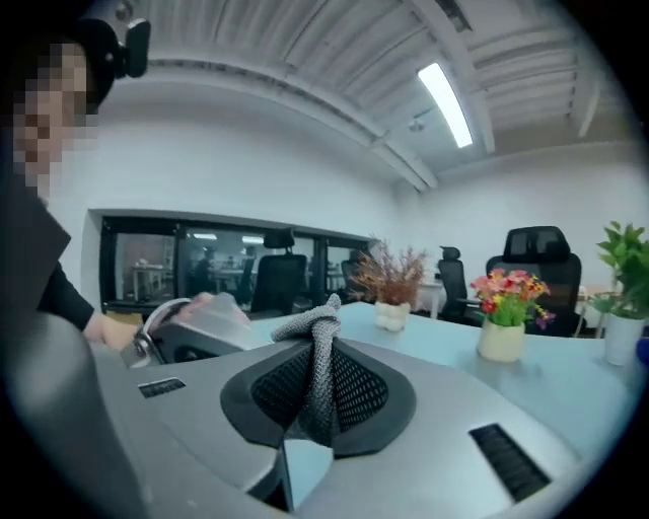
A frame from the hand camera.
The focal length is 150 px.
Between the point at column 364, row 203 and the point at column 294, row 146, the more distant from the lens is the point at column 364, row 203.
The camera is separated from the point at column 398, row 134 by 4.9 feet.
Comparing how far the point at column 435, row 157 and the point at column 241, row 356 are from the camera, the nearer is the point at column 241, row 356.
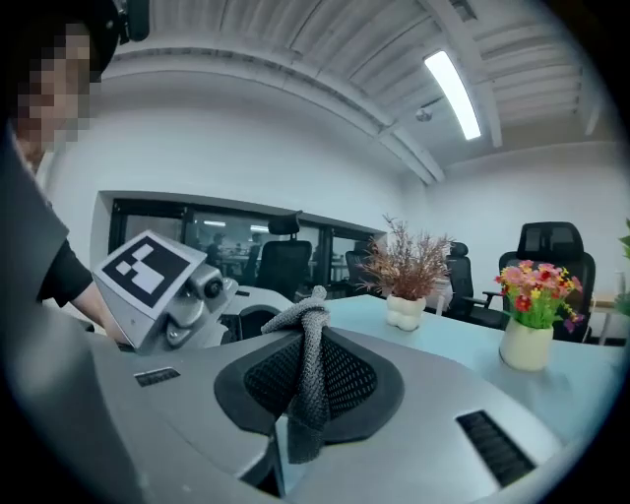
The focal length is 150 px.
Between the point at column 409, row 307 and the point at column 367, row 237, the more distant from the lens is the point at column 367, row 237.
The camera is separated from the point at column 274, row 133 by 4.8 feet.
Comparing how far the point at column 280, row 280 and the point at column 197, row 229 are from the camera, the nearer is the point at column 280, row 280.
